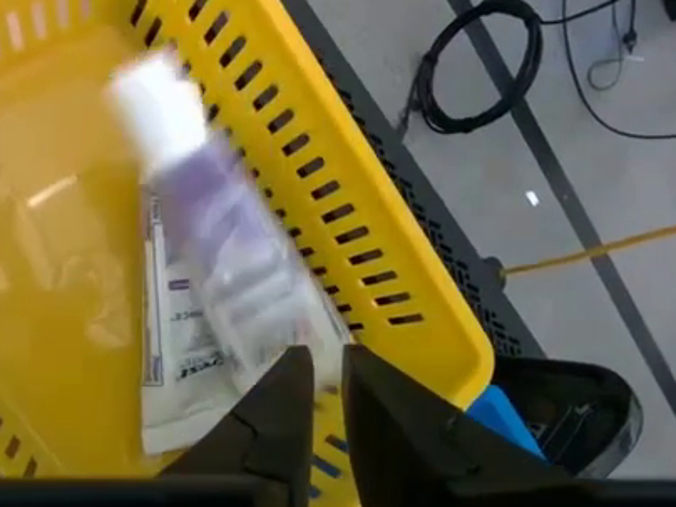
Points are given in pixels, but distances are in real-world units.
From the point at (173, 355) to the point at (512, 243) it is 1.341 meters.
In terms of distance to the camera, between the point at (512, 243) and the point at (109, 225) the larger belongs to the point at (512, 243).
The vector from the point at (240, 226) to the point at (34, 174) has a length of 0.061 meters.
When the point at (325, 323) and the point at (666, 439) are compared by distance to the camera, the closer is the point at (325, 323).
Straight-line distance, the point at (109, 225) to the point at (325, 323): 0.068 meters.
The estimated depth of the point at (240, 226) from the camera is 0.134 meters.
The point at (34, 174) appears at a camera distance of 0.141 meters.
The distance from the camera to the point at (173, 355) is 0.140 meters.
